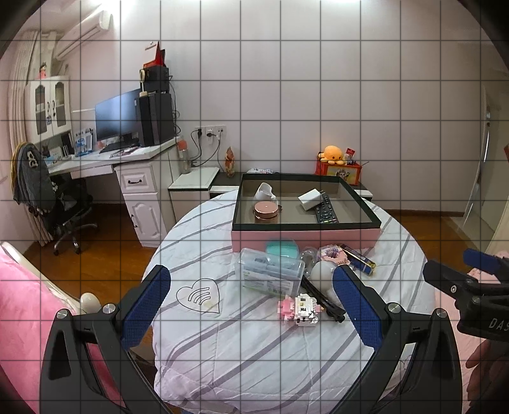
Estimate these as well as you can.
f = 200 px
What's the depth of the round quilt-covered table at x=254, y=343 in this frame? about 19.4 cm
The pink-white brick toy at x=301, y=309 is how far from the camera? about 21.4 cm
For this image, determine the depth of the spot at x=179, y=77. about 122.0 cm
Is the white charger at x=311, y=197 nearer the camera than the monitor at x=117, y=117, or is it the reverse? the white charger
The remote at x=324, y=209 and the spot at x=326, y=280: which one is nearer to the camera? the spot at x=326, y=280
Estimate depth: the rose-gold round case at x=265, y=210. about 35.6 cm
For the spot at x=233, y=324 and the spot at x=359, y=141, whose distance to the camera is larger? the spot at x=359, y=141
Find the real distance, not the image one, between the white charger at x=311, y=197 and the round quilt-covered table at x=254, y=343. about 33.9 cm
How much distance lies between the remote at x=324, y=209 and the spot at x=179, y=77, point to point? about 149.9 cm
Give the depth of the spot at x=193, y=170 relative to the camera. about 153.4 cm
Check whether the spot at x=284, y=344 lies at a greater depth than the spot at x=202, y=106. no
